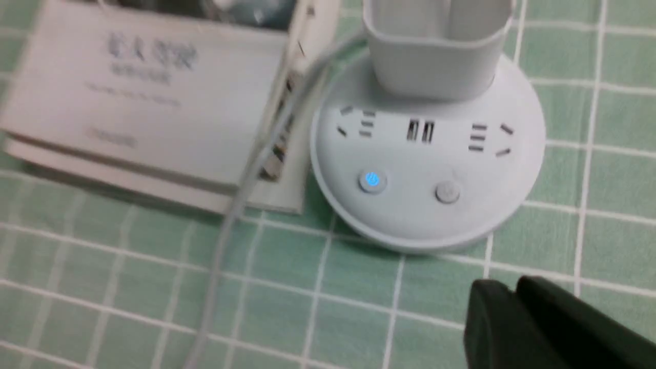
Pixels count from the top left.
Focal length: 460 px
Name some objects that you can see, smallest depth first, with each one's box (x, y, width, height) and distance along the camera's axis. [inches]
- white plastic container: [363, 0, 153, 100], 8.7 in
- round white device: [311, 54, 235, 199], 10.3 in
- white book: [0, 0, 339, 213], 11.7 in

